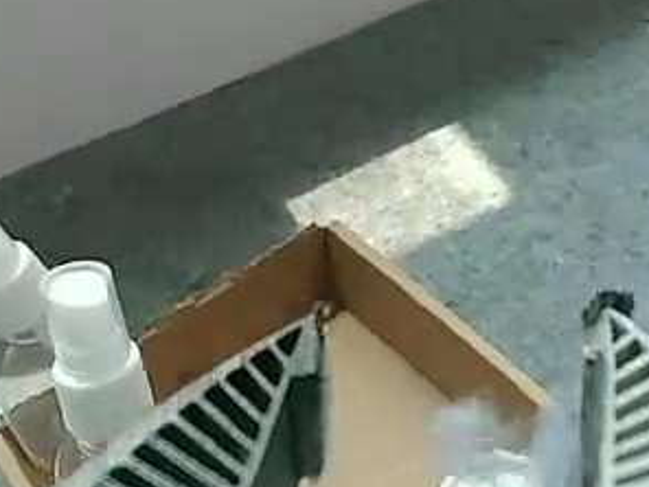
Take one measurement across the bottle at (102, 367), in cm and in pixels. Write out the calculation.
Physical size ≈ 2.3 cm
Opposite edges: (51, 371), (143, 364)
Size in the image = √((143 − 51)² + (371 − 364)²) = 92 px
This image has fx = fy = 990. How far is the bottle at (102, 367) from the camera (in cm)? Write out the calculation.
Distance from the camera = focal length × physical size ÷ size in the image = 990 × 2.3 ÷ 92 = 24.8 cm
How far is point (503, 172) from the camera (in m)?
0.473
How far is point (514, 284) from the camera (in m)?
0.421
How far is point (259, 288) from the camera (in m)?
0.391
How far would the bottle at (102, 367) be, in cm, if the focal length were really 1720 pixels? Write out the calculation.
Distance from the camera = focal length × physical size ÷ size in the image = 1720 × 2.3 ÷ 92 = 43.0 cm
